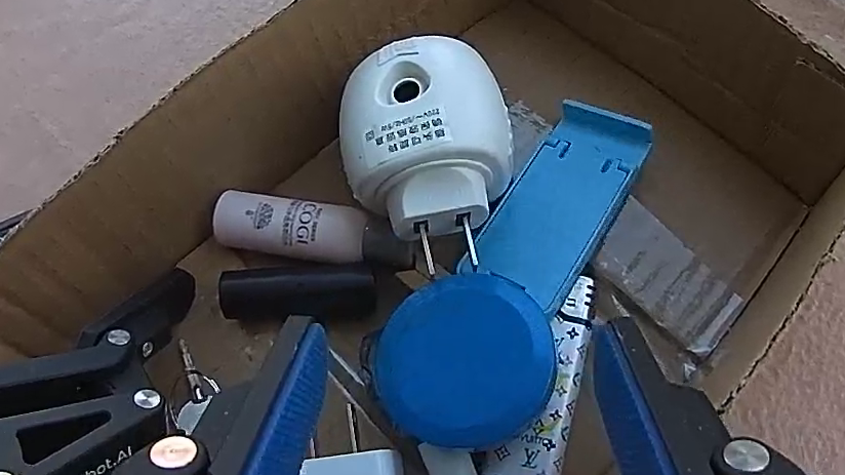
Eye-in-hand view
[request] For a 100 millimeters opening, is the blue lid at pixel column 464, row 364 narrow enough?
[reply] Yes
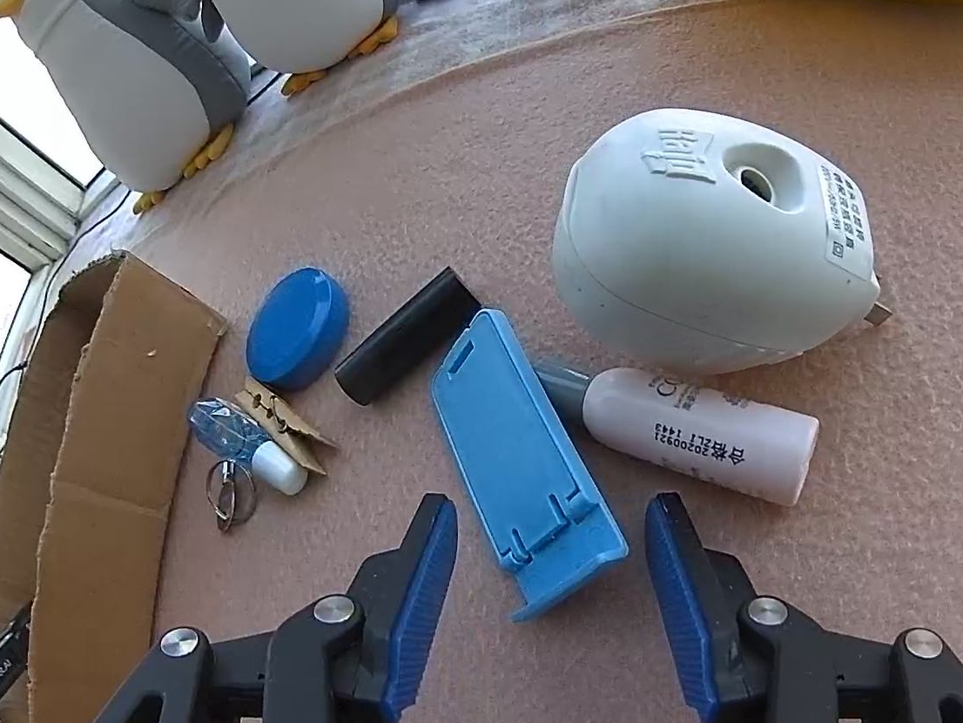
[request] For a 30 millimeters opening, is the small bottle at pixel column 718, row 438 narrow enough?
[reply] Yes
